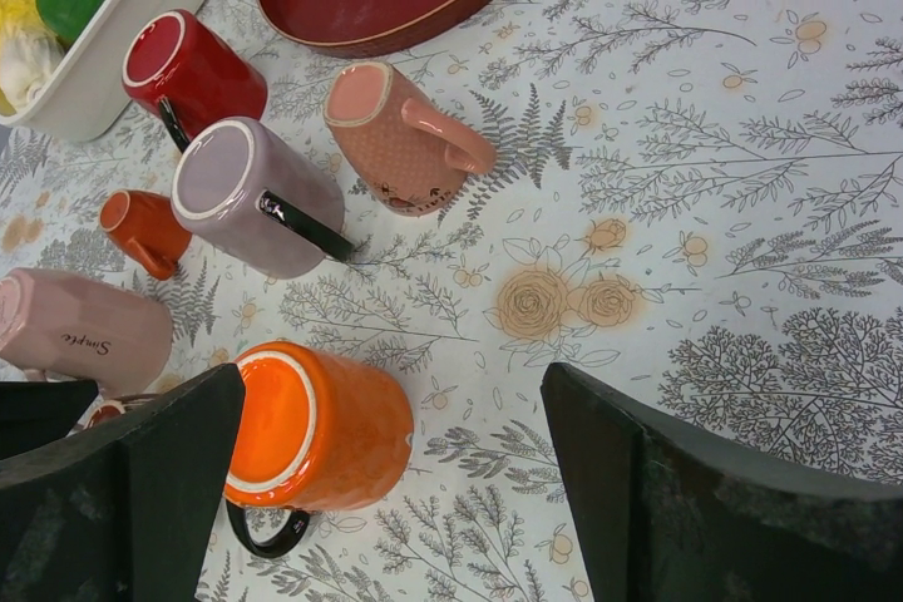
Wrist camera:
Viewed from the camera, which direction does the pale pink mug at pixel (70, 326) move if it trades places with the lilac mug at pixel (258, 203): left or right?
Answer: right
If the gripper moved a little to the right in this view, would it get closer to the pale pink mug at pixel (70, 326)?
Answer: no
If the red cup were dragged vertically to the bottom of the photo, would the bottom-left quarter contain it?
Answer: yes
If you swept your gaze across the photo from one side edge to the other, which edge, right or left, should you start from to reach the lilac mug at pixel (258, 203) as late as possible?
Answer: right
